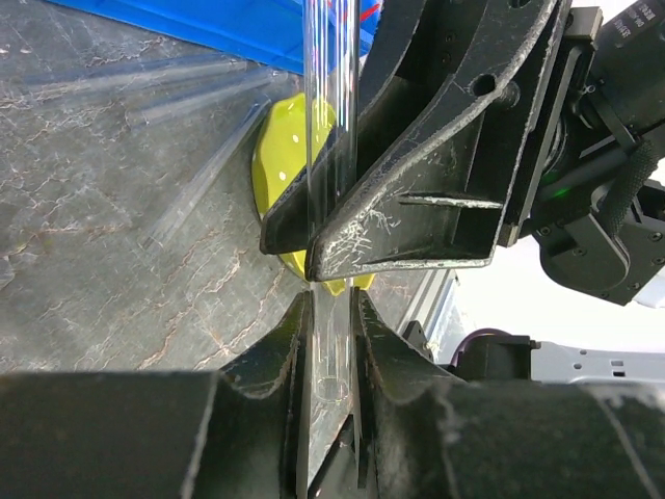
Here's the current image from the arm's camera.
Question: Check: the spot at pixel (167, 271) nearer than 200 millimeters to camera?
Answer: No.

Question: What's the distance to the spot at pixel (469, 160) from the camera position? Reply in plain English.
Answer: Roughly 152 millimeters.

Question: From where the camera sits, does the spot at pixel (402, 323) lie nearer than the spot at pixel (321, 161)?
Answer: No.

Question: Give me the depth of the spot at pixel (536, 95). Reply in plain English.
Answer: Maybe 139 millimeters.

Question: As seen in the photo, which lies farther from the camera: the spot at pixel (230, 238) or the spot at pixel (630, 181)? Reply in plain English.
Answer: Probably the spot at pixel (230, 238).

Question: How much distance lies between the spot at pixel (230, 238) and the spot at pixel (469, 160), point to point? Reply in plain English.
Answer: I'd say 200 millimeters.

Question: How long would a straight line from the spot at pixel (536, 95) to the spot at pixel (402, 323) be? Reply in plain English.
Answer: That's roughly 397 millimeters.

